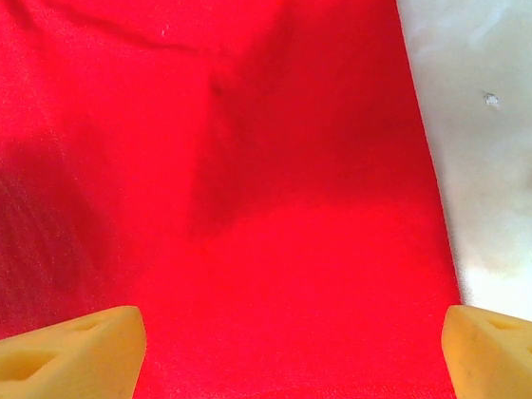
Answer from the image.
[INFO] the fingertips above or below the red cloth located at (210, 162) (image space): Below
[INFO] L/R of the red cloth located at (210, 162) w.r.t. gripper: Left
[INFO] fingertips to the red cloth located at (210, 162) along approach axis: 4.4 in
